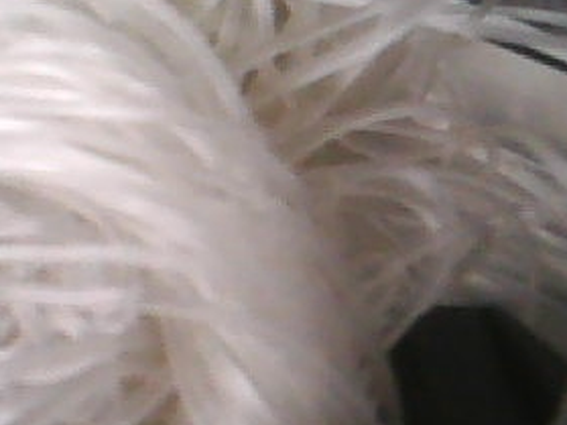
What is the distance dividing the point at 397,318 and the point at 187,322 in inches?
0.86

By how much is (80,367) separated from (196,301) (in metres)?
0.014

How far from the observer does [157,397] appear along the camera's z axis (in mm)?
102

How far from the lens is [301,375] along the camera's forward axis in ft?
0.338

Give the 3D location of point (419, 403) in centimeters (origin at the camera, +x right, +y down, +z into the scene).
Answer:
(1.3, 1.9, 10.4)

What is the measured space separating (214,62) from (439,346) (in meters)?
0.043

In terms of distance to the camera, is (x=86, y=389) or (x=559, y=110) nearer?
(x=86, y=389)

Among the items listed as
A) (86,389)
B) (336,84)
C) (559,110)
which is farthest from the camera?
(559,110)

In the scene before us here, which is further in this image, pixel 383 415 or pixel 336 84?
pixel 336 84

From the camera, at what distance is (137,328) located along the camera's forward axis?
0.346 ft

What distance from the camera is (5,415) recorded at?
0.097 m

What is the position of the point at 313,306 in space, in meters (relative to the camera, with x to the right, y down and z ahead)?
(0.003, 0.010, 0.108)

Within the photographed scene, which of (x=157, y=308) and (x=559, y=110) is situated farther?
(x=559, y=110)

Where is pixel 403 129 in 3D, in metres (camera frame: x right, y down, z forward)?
(0.015, -0.011, 0.128)

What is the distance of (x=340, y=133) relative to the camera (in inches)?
5.11

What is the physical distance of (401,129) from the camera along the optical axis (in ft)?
0.420

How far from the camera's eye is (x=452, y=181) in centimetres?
12.1

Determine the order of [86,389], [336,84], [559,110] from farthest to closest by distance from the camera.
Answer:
[559,110] > [336,84] > [86,389]

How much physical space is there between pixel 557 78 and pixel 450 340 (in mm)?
78

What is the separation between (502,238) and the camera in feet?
0.412

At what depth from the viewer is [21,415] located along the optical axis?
0.321 ft

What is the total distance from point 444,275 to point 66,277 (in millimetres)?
40

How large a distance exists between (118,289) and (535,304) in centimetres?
5.9
